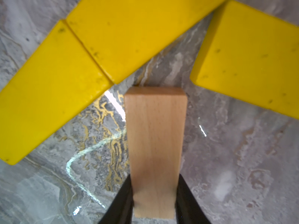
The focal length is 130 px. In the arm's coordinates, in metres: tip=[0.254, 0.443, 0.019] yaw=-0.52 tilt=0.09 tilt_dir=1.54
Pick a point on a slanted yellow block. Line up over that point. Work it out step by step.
Slanted yellow block: at (264, 63)
Spot straight below the gripper: (153, 181)
Error right in the picture ≈ 0.044 m
Error up in the picture ≈ 0.080 m
Picture right, in the arm's axes = (cos(yaw), sin(yaw)) = (cos(-0.52), sin(-0.52)) = (0.868, -0.497)
Picture up, in the arm's axes = (-sin(yaw), cos(yaw)) = (0.497, 0.868)
Move = error right × picture right + error up × picture up = 0.044 × (0.868, -0.497) + 0.080 × (0.497, 0.868) = (0.078, 0.048) m
New position = tip + move = (0.254, 0.443) + (0.078, 0.048) = (0.332, 0.491) m
Length of the move = √(0.078² + 0.048²) = 0.092 m
Lined up to begin with (within 0.02 m)? 0.092 ≥ 0.02, so no
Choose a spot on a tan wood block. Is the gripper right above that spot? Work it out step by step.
Tan wood block: at (155, 145)
Spot straight below the gripper: (153, 181)
Error right in the picture ≈ 0.001 m
Error up in the picture ≈ 0.040 m
Picture right, in the arm's axes = (cos(yaw), sin(yaw)) = (cos(-0.52), sin(-0.52)) = (0.868, -0.497)
Picture up, in the arm's axes = (-sin(yaw), cos(yaw)) = (0.497, 0.868)
Move = error right × picture right + error up × picture up = 0.001 × (0.868, -0.497) + 0.040 × (0.497, 0.868) = (0.021, 0.034) m
New position = tip + move = (0.254, 0.443) + (0.021, 0.034) = (0.275, 0.477) m
Length of the move = √(0.021² + 0.034²) = 0.040 m
Lined up (within 0.02 m)? 0.040 ≥ 0.02, so no
